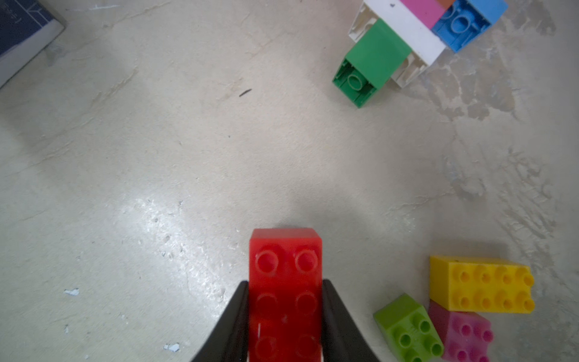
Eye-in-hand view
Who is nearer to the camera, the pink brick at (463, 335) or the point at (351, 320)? The point at (351, 320).
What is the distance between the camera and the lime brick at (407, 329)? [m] Roughly 0.143 m.
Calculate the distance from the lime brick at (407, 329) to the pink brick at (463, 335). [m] Roughly 0.038 m.
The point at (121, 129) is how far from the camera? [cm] Roughly 15.6 cm.
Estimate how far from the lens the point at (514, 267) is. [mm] Roughly 150 mm.
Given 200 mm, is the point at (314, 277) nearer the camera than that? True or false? True.
